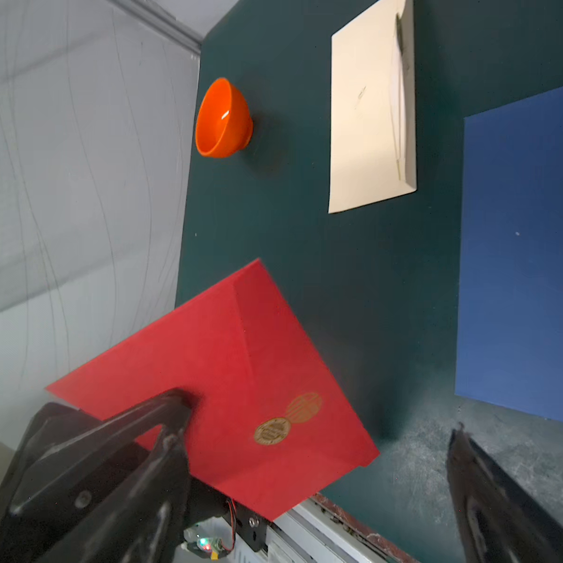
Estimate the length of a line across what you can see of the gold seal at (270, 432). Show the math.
Real size ≈ 2.7 cm
Opposite edges: (255, 440), (290, 423)
Apparent size = √((290 - 255)² + (440 - 423)²) = 39 px
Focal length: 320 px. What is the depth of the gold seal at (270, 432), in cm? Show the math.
Distance = focal length · real size / apparent size = 320 · 2.7 / 39 = 22.2 cm
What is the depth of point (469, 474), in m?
0.085
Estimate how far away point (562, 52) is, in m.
0.229
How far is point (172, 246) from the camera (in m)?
0.681
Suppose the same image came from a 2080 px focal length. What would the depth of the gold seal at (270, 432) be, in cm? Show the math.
Distance = focal length · real size / apparent size = 2080 · 2.7 / 39 = 144.0 cm
